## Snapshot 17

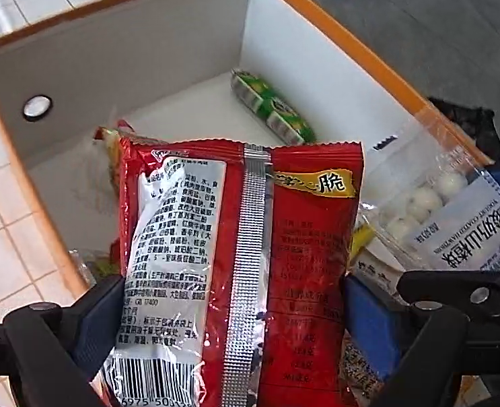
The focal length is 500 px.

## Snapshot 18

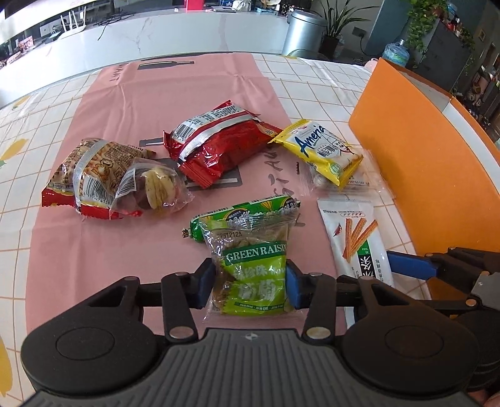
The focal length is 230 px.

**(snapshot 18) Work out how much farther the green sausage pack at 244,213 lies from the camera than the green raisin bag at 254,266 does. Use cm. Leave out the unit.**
2.7

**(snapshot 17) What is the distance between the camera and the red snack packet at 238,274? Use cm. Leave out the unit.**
13.8

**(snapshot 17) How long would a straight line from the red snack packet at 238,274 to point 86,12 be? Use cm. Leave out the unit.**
22.1

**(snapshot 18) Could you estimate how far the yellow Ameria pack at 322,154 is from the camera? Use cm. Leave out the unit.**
20.3

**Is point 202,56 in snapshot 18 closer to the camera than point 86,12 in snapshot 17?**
No.

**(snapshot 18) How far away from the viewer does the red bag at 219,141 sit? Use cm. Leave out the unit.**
20.3

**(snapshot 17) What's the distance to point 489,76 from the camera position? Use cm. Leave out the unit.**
112.1

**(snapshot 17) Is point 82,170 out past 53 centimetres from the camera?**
No.

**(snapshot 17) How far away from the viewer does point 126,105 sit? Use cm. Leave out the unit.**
36.8

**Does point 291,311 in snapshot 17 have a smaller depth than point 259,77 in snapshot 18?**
Yes.

